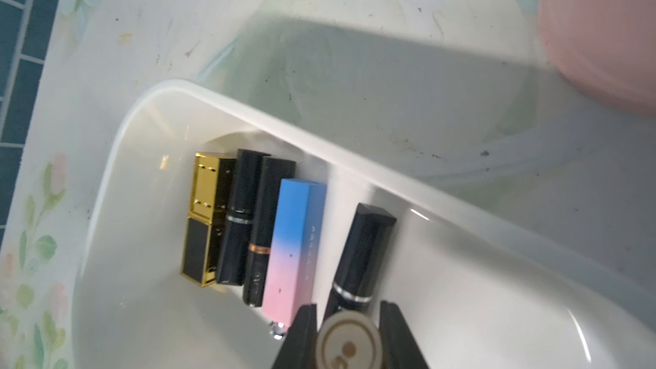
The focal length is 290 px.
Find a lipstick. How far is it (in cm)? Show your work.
Position in the image: (364, 247)
Opposite edges: (340, 259), (379, 272)
Span in the image = √((379 - 340)² + (272 - 259)²) = 41 px
Actual span ≈ 1.9 cm
Depth = focal length · actual span / span in the image = 290 · 1.9 / 41 = 13.4 cm
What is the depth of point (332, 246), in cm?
16.2
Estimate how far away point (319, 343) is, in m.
0.07
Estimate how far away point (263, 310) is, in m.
0.15
